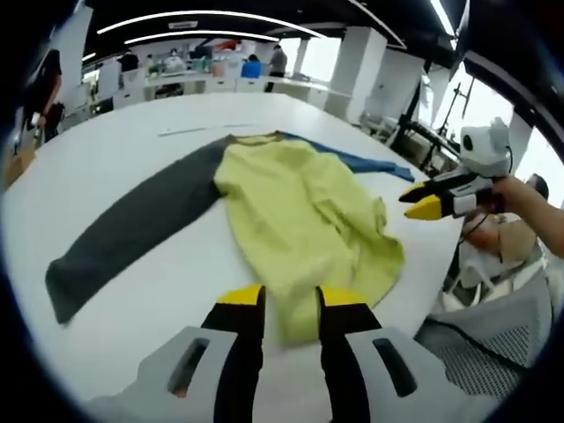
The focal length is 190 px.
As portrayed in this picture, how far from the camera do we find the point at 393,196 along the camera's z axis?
1.141 feet

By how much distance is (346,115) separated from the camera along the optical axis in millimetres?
3490

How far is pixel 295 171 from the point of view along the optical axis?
0.314 m

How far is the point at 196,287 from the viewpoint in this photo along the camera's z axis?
147 mm

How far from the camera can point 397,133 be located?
0.756 metres

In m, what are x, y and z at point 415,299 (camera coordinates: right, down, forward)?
(0.160, 0.116, 0.176)

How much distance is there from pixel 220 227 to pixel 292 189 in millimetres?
122

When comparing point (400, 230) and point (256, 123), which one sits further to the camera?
point (256, 123)

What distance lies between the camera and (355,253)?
8.05 inches

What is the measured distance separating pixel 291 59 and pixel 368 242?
6.429 meters

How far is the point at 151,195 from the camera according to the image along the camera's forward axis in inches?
8.37

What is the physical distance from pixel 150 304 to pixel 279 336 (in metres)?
0.122

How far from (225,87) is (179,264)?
7.787 feet

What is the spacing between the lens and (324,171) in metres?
0.292

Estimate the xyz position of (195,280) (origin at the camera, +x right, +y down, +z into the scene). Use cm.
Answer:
(-9.0, 7.0, 15.2)

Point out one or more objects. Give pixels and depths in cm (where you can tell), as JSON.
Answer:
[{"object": "grey mesh chair", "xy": [508, 333]}, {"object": "wide white counter", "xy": [132, 159], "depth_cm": 26.9}, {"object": "garment", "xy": [300, 211], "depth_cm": 24.3}]

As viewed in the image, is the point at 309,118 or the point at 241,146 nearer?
the point at 241,146

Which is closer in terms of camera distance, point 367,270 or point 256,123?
point 367,270
